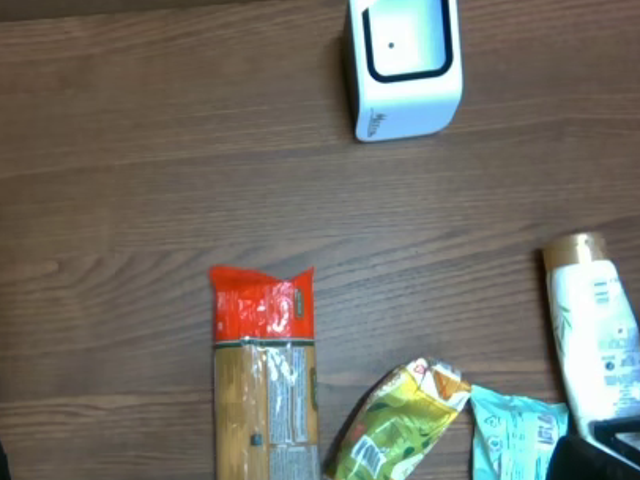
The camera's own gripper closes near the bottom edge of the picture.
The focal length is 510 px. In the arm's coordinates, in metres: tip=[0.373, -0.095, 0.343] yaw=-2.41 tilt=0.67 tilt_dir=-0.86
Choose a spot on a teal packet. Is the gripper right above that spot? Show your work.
Teal packet: pixel (520, 423)
Going straight down, the gripper lands at: (261, 413)
Gap right in the image ≈ 0.211 m
Gap up in the image ≈ -0.008 m
Image right, in the arm's axes = (cos(yaw), sin(yaw)) = (cos(-2.41), sin(-2.41)) = (-0.744, -0.668)
Image up, in the arm's axes = (-sin(yaw), cos(yaw)) = (0.668, -0.744)
Move = gap right × image right + gap up × image up = 0.211 × (-0.744, -0.668) + (-0.008) × (0.668, -0.744) = (-0.162, -0.135) m
New position = tip + move = (0.373, -0.095) + (-0.162, -0.135) = (0.211, -0.230) m
Length of the move = √((-0.162)² + (-0.135)²) = 0.211 m
Lined up (within 0.02 m)? 0.211 ≥ 0.02, so no
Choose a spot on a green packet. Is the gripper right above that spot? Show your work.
Green packet: pixel (415, 401)
Going straight down, the gripper lands at: (261, 413)
Gap right in the image ≈ 0.121 m
Gap up in the image ≈ 0.009 m
Image right, in the arm's axes = (cos(yaw), sin(yaw)) = (cos(-2.41), sin(-2.41)) = (-0.744, -0.668)
Image up, in the arm's axes = (-sin(yaw), cos(yaw)) = (0.668, -0.744)
Move = gap right × image right + gap up × image up = 0.121 × (-0.744, -0.668) + 0.009 × (0.668, -0.744) = (-0.084, -0.088) m
New position = tip + move = (0.373, -0.095) + (-0.084, -0.088) = (0.289, -0.183) m
Length of the move = √((-0.084)² + (-0.088)²) = 0.122 m
Lined up (within 0.02 m)? 0.122 ≥ 0.02, so no
